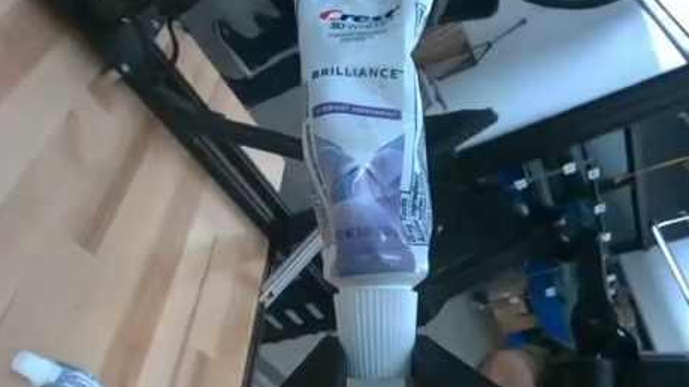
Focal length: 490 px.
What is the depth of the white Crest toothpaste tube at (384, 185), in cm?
10.8
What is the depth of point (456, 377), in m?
0.082
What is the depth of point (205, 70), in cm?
69.5
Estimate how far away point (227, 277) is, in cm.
61.6
